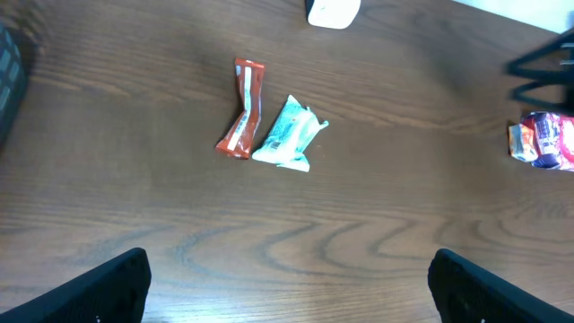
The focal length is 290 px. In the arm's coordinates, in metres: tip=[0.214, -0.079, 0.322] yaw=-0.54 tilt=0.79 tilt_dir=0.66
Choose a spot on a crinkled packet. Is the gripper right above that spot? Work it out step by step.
Crinkled packet: at (298, 126)
Where the gripper would land: (203, 247)
Offset right in the picture: about 0.123 m
Offset up in the picture: about 0.180 m
Picture right, in the arm's axes = (cos(yaw), sin(yaw)) = (cos(-0.54), sin(-0.54)) = (0.858, -0.514)
Picture up, in the arm's axes = (-sin(yaw), cos(yaw)) = (0.514, 0.858)
Move = offset right * picture right + offset up * picture up = 0.123 * (0.858, -0.514) + 0.180 * (0.514, 0.858) = (0.198, 0.091) m
Target = tip + move = (0.214, -0.079) + (0.198, 0.091) = (0.412, 0.012) m
Length of the move = sqrt(0.198^2 + 0.091^2) = 0.218 m
Lined up (within 0.02 m)? 0.218 >= 0.02, so no
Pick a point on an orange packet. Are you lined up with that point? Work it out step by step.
Orange packet: at (236, 144)
Where the gripper would land: (203, 247)
Offset right in the picture: about 0.034 m
Offset up in the picture: about 0.146 m
Picture right, in the arm's axes = (cos(yaw), sin(yaw)) = (cos(-0.54), sin(-0.54)) = (0.858, -0.514)
Picture up, in the arm's axes = (-sin(yaw), cos(yaw)) = (0.514, 0.858)
Move = offset right * picture right + offset up * picture up = 0.034 * (0.858, -0.514) + 0.146 * (0.514, 0.858) = (0.104, 0.108) m
Target = tip + move = (0.214, -0.079) + (0.104, 0.108) = (0.318, 0.029) m
Length of the move = sqrt(0.104^2 + 0.108^2) = 0.150 m
Lined up (within 0.02 m)? 0.150 >= 0.02, so no
